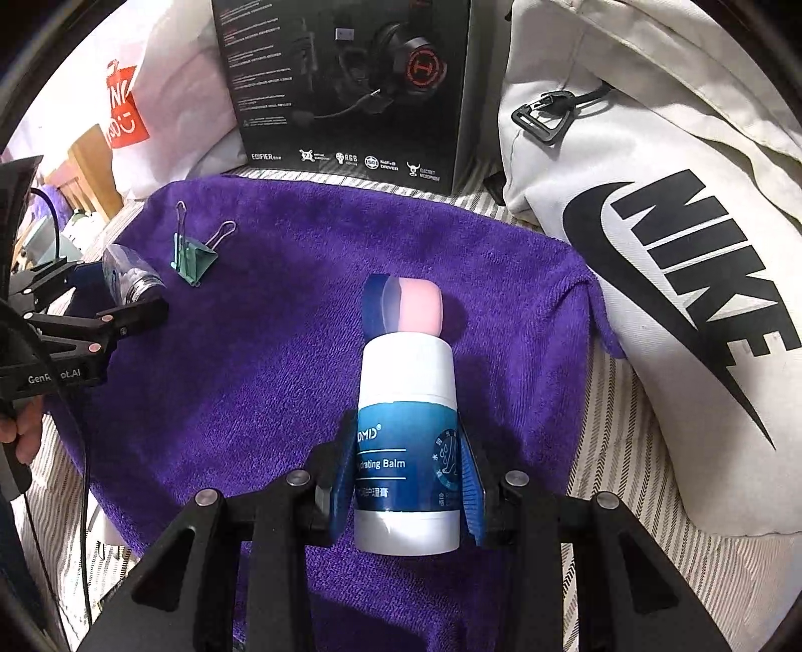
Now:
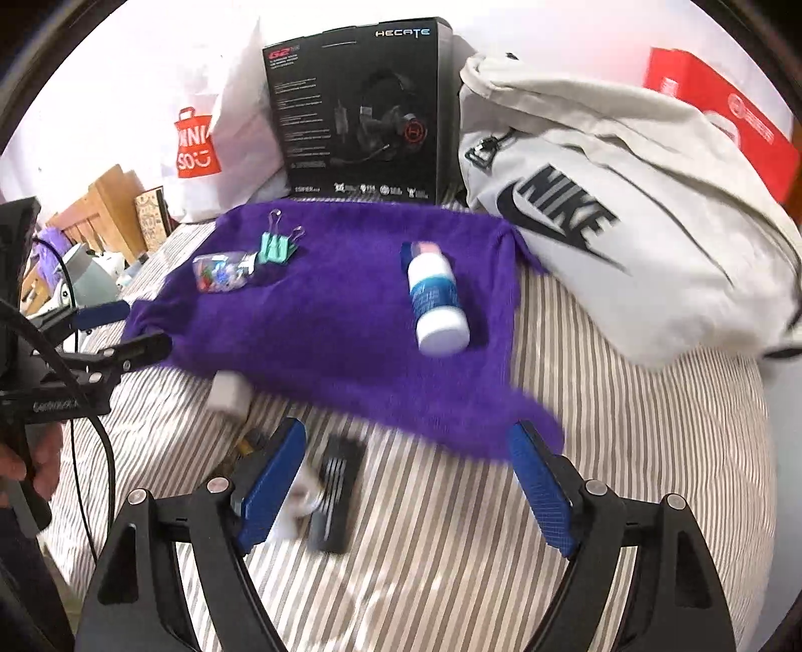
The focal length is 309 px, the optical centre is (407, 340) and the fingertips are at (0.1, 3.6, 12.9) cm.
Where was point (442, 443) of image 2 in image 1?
out of view
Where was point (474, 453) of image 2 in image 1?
out of view
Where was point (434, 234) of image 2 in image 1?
[437, 254]
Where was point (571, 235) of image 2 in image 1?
[703, 333]
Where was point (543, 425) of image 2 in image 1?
out of view
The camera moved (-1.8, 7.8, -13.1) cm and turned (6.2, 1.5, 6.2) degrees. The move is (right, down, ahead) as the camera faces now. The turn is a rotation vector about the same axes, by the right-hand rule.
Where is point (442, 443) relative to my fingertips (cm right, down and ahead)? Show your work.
Same point in image 1: out of view, so can't triangulate
Estimated depth ≈ 18.1 cm
Right of the camera ≈ 2.1 cm
Down from the camera ≈ 6.3 cm
Offset = (right, down, depth) - fingertips = (2.1, 6.3, 18.1) - (0.1, 3.6, 12.9) = (2.0, 2.7, 5.2) cm
Is that point where the fingertips would close? no
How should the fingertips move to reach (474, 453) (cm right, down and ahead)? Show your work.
Same point in image 1: out of view, so can't triangulate
Estimated depth ≈ 17.7 cm
Right of the camera ≈ 4.1 cm
Down from the camera ≈ 6.9 cm
Offset = (right, down, depth) - fingertips = (4.1, 6.9, 17.7) - (0.1, 3.6, 12.9) = (4.0, 3.3, 4.8) cm
Is that point where the fingertips would close? no
